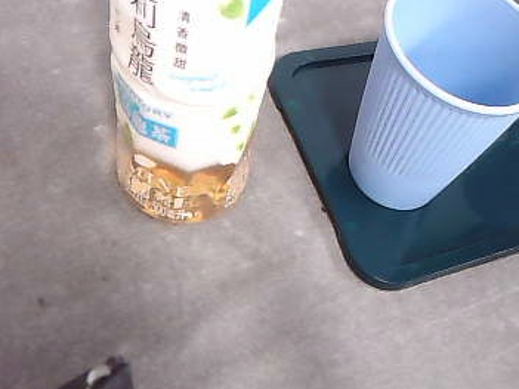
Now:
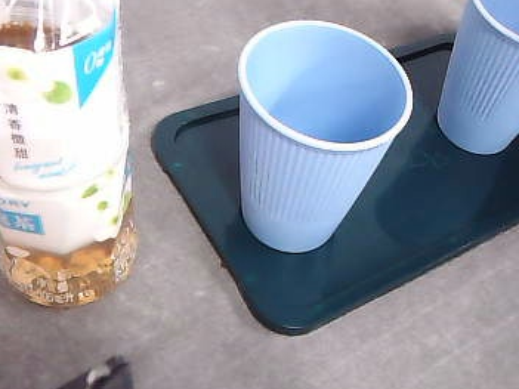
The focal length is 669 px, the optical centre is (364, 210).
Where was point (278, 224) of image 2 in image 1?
[387, 177]
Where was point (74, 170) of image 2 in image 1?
[223, 89]
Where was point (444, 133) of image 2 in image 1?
out of view
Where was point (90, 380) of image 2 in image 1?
on the gripper
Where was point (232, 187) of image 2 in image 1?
[341, 134]
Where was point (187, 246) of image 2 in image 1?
[291, 184]
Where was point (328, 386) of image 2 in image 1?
[412, 346]
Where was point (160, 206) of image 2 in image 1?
[270, 141]
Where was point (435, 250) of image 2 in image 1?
out of view
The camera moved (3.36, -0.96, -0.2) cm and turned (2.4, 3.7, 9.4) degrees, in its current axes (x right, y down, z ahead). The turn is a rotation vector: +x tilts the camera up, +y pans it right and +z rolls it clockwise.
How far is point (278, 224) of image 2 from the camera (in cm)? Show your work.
In image 1: (387, 177)
Lens distortion: small
Without the rotation = (387, 177) rotated by (-2.4, -3.7, -9.4) degrees = (341, 205)
Parallax in x = 341 − 278 = 63 px
Pixels from centre = 341 − 364 = -23 px
Depth = (focal length × move right − pixels from centre × move ahead) / parallax = (669 × 3.36 − (-23) × (-0.2)) / 63 = (2247.84 − 4.6) / 63 = 2243.24 / 63 = 35.6 cm
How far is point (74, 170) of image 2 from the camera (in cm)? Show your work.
In image 1: (223, 89)
Lens distortion: small
Without the rotation = (223, 89) rotated by (-2.4, -3.7, -9.4) degrees = (162, 144)
Parallax in x = 162 − 74 = 88 px
Pixels from centre = 162 − 364 = -202 px
Depth = (focal length × move right − pixels from centre × move ahead) / parallax = (669 × 3.36 − (-202) × (-0.2)) / 88 = (2247.84 − 40.4) / 88 = 2207.44 / 88 = 25.1 cm
